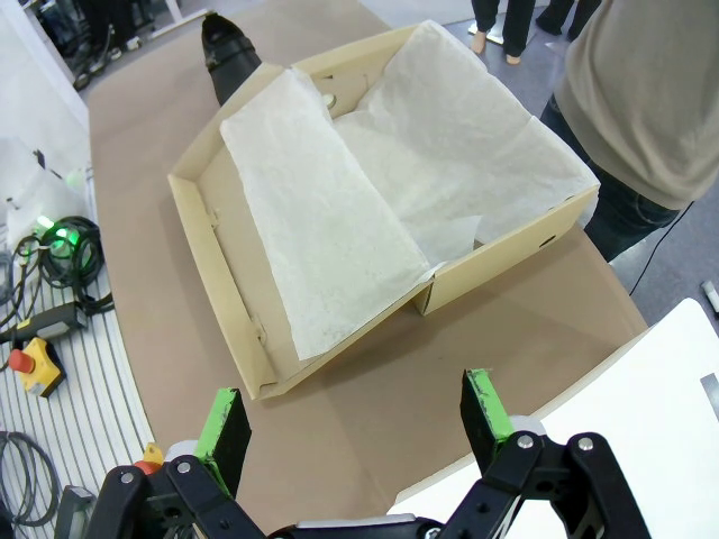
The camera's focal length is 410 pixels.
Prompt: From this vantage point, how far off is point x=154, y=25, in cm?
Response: about 240.3 centimetres

